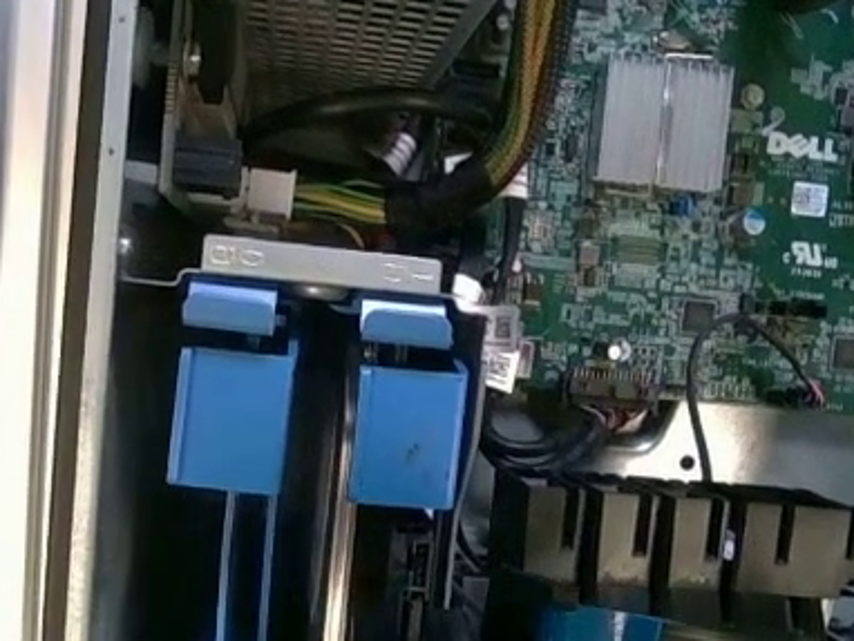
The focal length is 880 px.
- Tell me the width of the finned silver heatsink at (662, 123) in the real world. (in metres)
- Probably around 0.045m.
